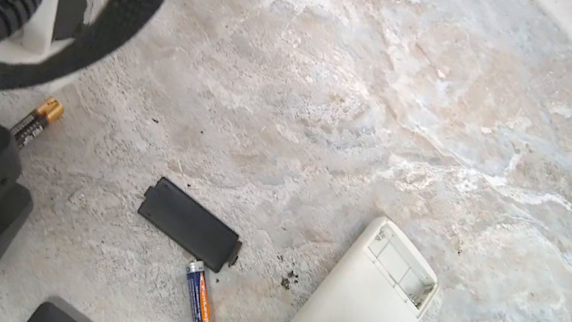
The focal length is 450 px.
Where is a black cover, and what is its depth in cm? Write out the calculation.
Pixel: (167, 208)
Edge pixels: (146, 190), (235, 260)
Size in the image = sqrt((235 - 146)**2 + (260 - 190)**2) = 113 px
Actual size ~ 6.0 cm
Depth = focal length * actual size / size in the image = 450 * 6.0 / 113 = 23.9 cm
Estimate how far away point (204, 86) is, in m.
0.280
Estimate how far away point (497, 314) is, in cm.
30.4
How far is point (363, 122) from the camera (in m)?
0.316
